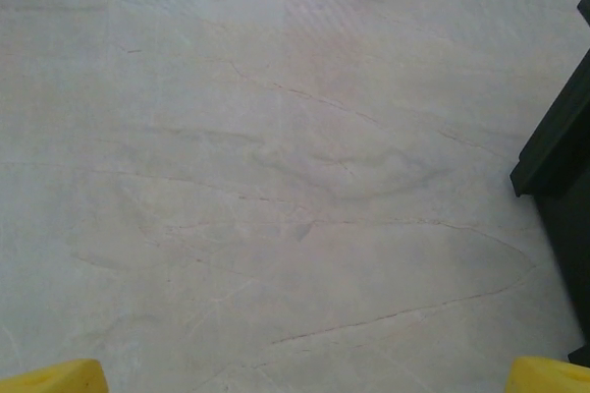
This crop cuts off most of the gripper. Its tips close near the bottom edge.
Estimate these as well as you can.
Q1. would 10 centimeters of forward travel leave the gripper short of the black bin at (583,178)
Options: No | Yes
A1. No

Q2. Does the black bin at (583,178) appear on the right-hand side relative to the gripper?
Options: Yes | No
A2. Yes

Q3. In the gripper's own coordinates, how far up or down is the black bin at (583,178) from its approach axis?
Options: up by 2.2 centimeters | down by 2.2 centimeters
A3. up by 2.2 centimeters

